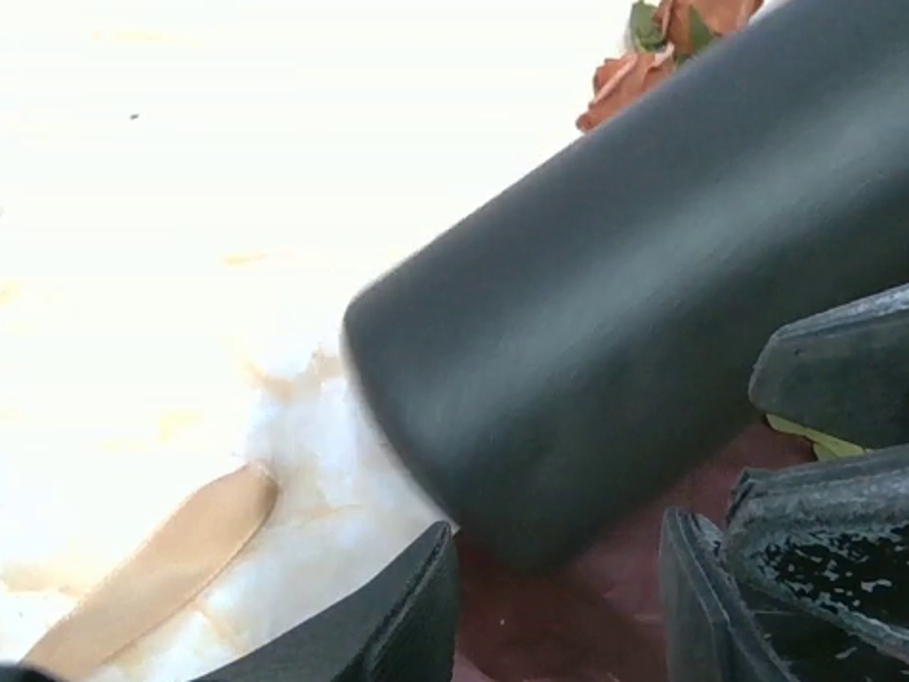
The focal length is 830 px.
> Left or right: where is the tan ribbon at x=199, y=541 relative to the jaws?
Left, I think.
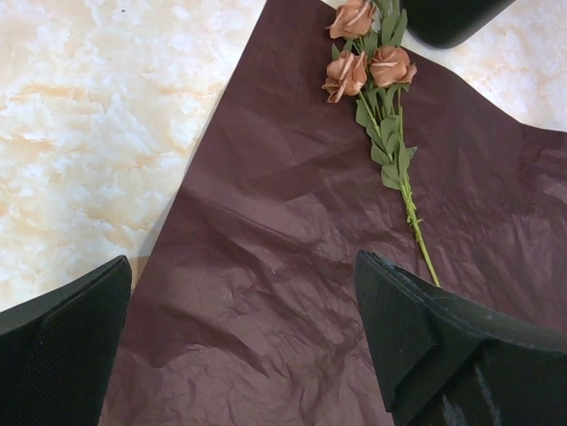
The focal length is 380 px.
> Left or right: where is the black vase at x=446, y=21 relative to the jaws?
Right, I think.
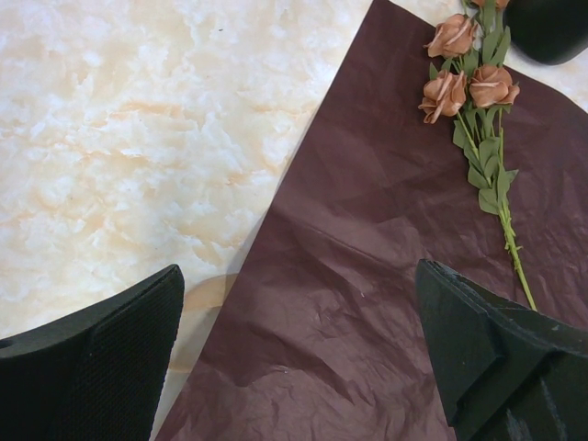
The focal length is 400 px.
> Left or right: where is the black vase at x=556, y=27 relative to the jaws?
Right, I think.
